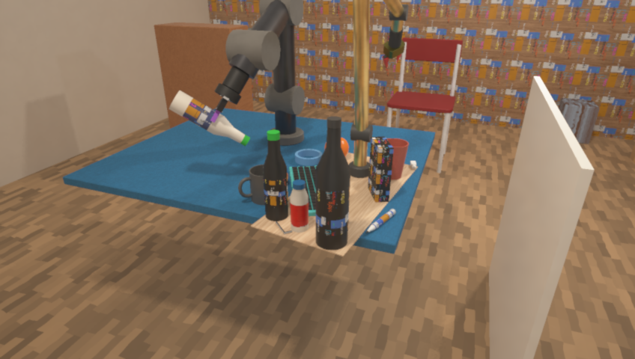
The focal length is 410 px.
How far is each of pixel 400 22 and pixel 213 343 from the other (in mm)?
1347

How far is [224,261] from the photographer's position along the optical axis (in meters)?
1.944

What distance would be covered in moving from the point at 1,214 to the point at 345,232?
2341 millimetres

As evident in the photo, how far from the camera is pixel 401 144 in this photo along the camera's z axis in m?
1.281

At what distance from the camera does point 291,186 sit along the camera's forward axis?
121.2 centimetres

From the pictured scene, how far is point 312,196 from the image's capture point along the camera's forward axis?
113.7cm

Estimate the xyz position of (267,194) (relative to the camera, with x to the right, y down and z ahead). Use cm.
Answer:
(-12.5, 3.8, 102.2)

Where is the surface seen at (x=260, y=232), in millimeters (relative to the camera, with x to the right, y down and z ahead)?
(-304, 284, 2169)

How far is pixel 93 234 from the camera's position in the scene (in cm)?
214.9

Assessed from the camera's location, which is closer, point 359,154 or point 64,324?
point 359,154

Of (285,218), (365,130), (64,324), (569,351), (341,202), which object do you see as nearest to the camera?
(341,202)

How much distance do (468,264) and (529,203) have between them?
0.821 metres

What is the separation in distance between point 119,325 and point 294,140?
0.984 m

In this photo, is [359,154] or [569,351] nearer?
[359,154]

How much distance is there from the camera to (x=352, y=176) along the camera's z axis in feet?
4.237

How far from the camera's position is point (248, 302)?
1693 mm

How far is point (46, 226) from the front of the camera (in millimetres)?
2214
